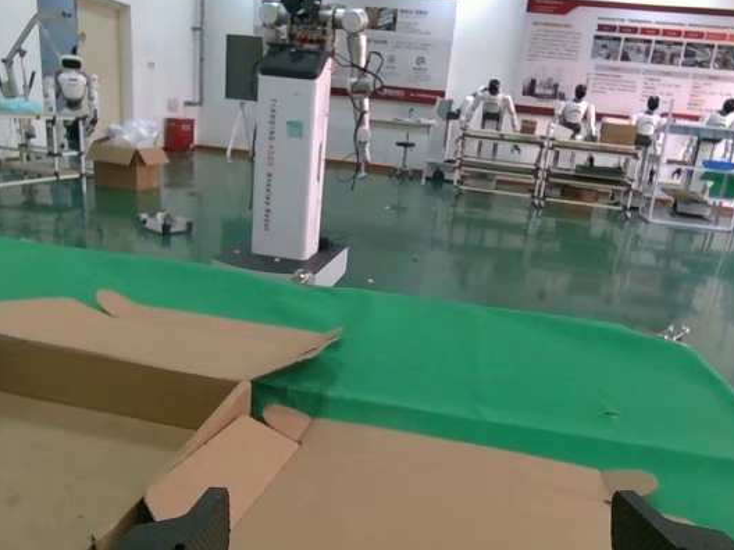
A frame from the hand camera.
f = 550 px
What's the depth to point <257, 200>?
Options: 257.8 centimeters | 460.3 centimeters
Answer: 257.8 centimeters
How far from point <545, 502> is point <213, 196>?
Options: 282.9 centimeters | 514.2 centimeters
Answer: 514.2 centimeters
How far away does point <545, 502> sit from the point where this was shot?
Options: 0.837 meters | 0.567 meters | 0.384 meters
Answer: 0.384 meters
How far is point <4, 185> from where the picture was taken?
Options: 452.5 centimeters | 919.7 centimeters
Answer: 452.5 centimeters
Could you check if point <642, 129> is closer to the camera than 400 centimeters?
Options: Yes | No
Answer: No
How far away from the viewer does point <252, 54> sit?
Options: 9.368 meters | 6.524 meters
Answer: 6.524 meters
